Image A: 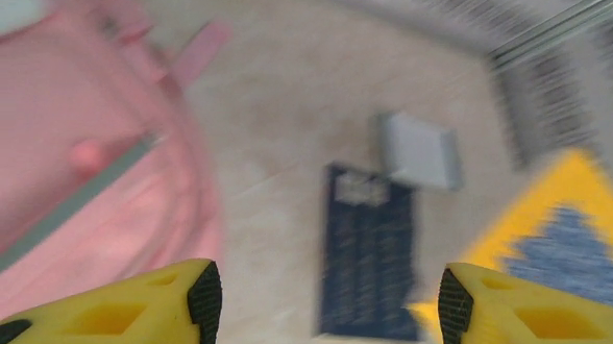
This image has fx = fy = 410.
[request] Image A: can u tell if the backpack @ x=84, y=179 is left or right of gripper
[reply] Left
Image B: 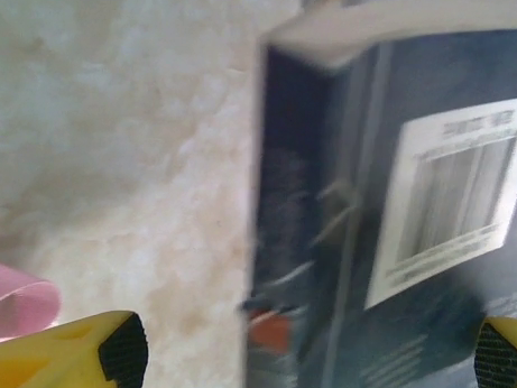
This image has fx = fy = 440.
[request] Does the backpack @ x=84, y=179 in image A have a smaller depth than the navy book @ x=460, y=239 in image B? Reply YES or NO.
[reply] NO
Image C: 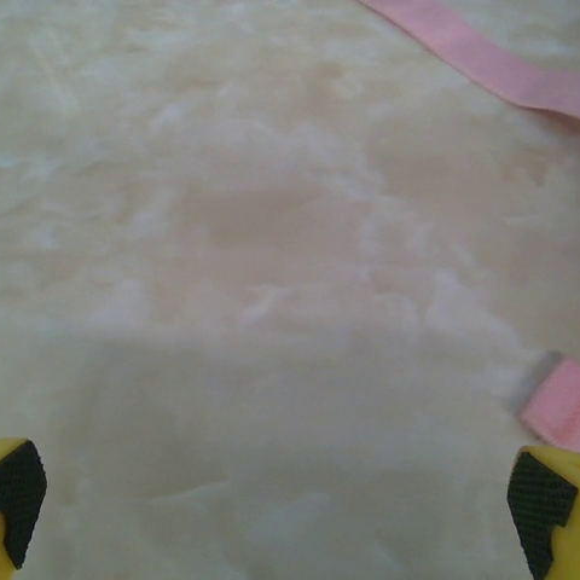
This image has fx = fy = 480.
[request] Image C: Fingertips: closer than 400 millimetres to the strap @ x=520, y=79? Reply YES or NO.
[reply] YES
